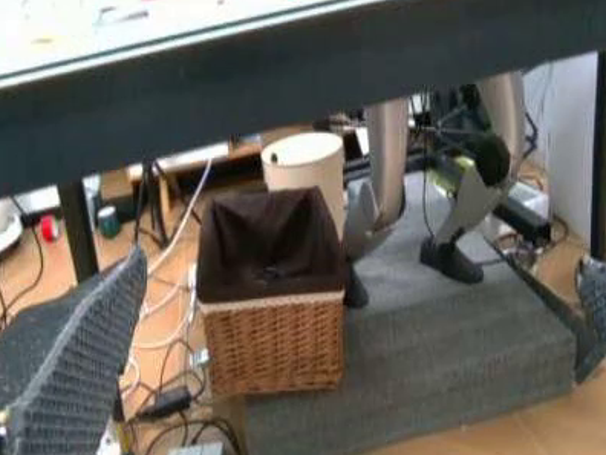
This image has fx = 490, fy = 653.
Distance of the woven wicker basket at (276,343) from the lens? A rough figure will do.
Approximately 107 cm.

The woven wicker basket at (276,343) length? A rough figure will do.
29 cm.

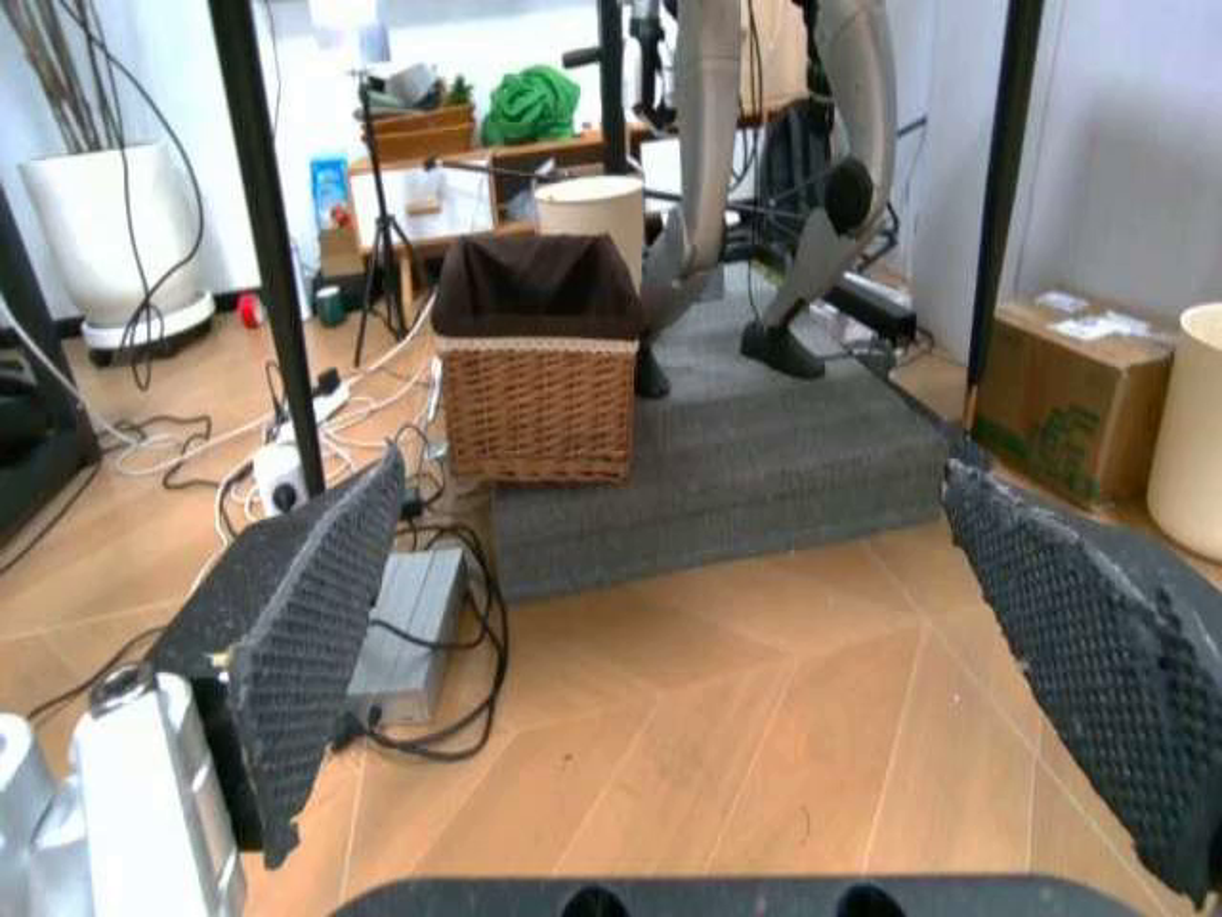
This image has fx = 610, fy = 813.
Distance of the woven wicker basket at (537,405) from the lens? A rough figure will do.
Approximately 96 cm.

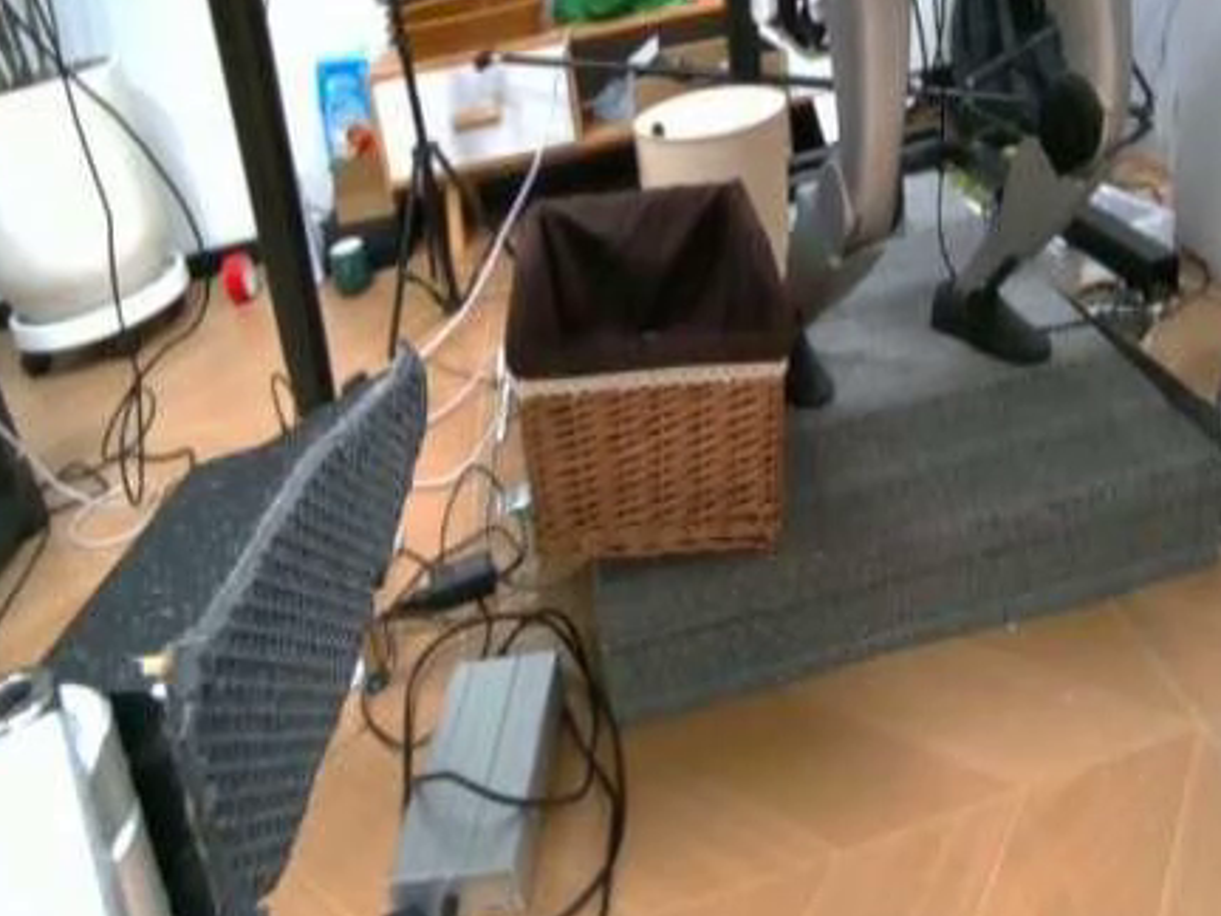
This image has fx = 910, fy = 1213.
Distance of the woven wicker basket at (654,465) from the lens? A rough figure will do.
Approximately 104 cm.

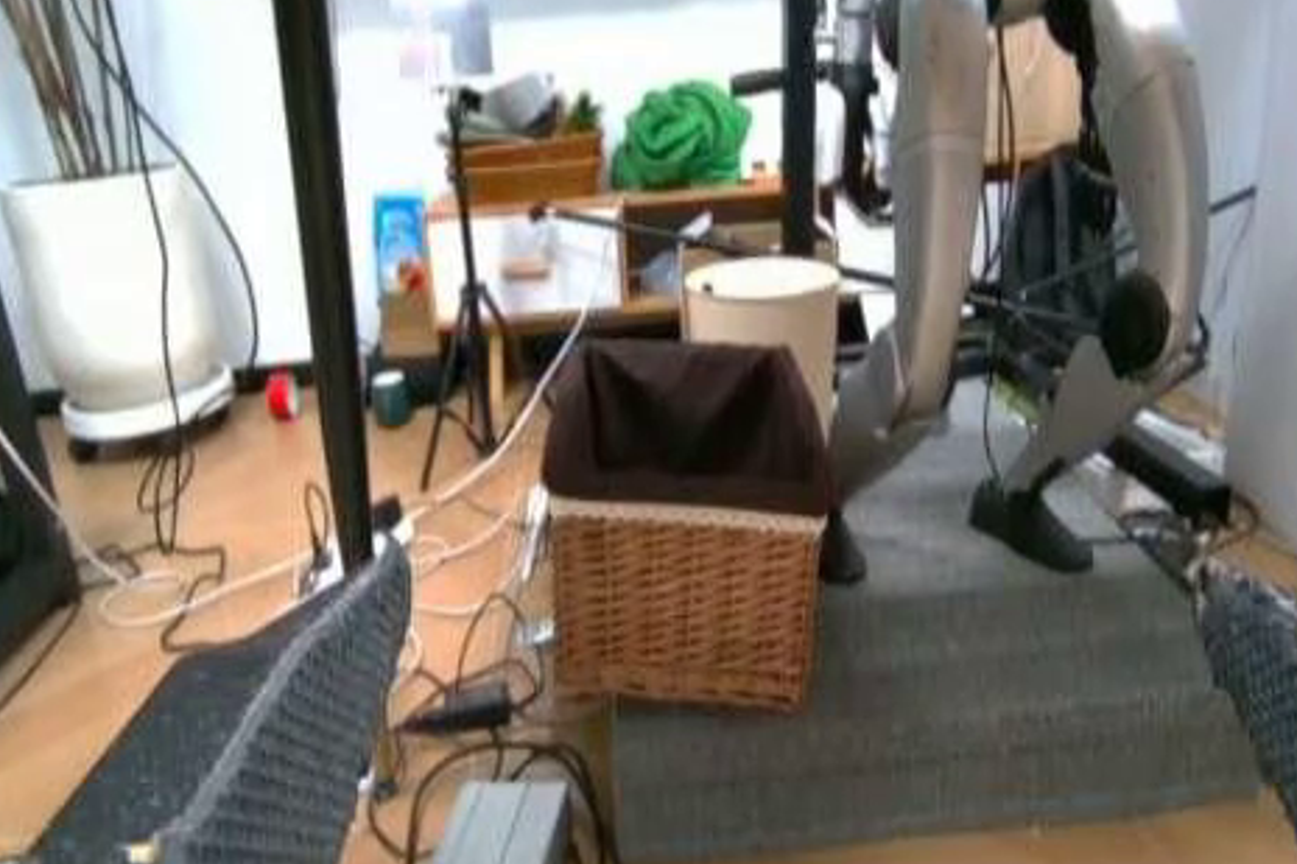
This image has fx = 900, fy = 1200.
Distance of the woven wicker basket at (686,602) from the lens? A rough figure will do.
Approximately 101 cm.

